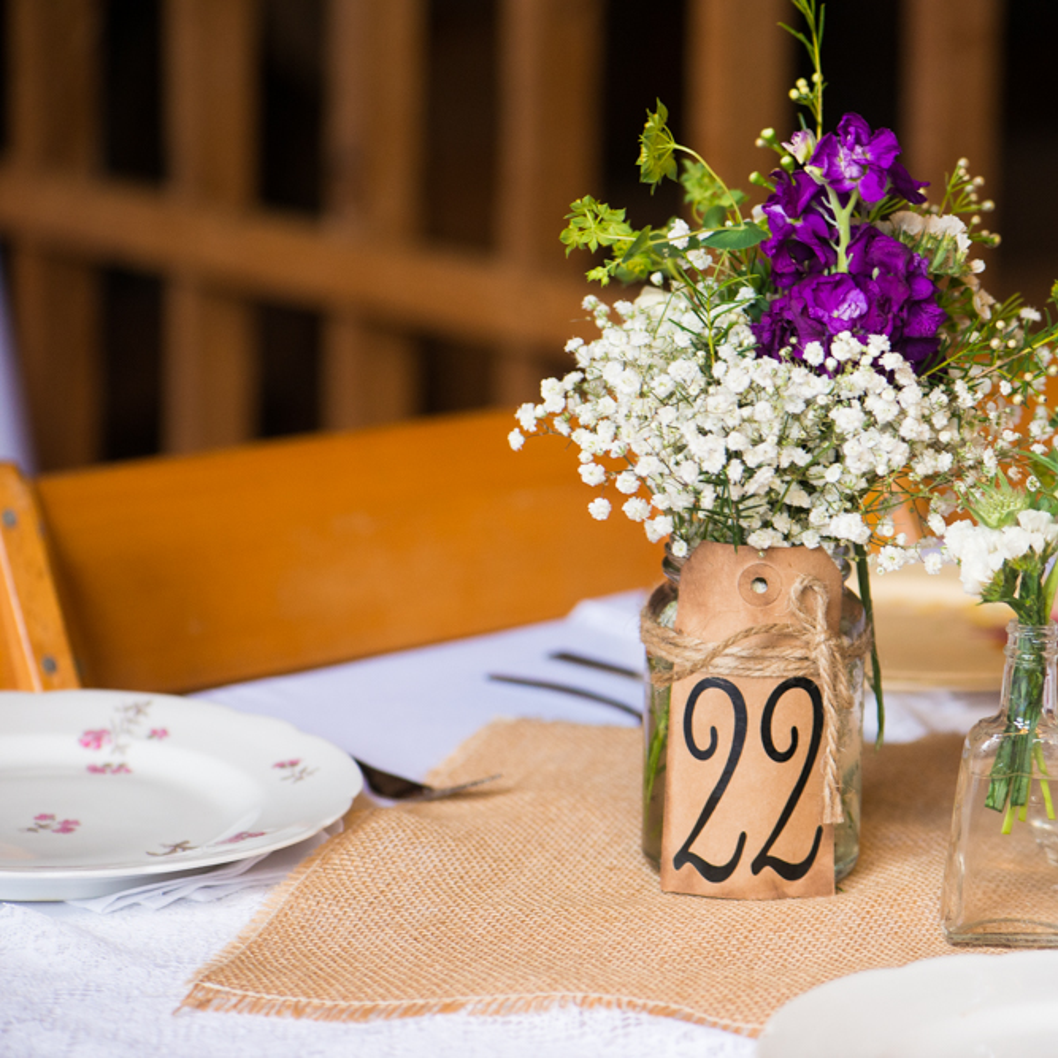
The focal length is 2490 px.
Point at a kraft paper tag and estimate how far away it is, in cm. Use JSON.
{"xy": [744, 744], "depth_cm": 93.1}
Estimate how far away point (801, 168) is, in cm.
89.7
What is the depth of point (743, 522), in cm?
91.9
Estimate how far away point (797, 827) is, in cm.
94.0
